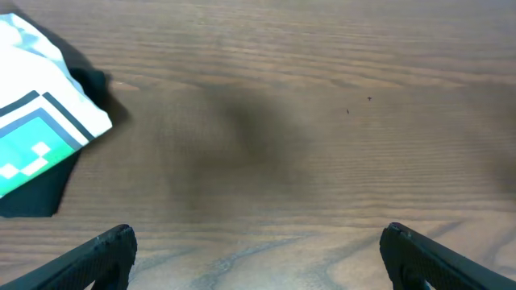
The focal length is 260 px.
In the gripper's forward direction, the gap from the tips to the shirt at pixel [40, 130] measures 12.1 cm.
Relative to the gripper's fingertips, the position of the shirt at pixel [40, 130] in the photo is higher.
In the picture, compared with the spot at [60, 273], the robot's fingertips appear higher.
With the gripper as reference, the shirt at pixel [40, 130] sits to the left.
